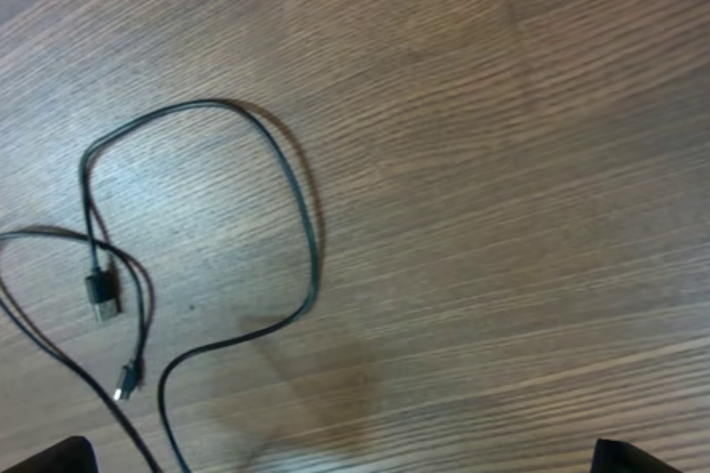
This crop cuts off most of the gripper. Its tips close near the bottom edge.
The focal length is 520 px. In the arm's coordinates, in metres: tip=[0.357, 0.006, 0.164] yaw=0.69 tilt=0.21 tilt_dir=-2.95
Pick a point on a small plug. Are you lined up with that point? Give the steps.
Small plug: at (103, 278)
Going straight down, the gripper lands at: (419, 235)
Error right in the picture ≈ -0.184 m
Error up in the picture ≈ -0.037 m
Picture right, in the arm's axes = (cos(yaw), sin(yaw)) = (cos(0.69), sin(0.69)) = (0.771, 0.637)
Picture up, in the arm's axes = (-sin(yaw), cos(yaw)) = (-0.637, 0.771)
Move = error right × picture right + error up × picture up = -0.184 × (0.771, 0.637) + (-0.037) × (-0.637, 0.771) = (-0.118, -0.146) m
Target = tip + move = (0.357, 0.006) + (-0.118, -0.146) = (0.239, -0.140) m
Length of the move = √((-0.118)² + (-0.146)²) = 0.188 m
Lined up (within 0.02 m)? 0.188 ≥ 0.02, so no
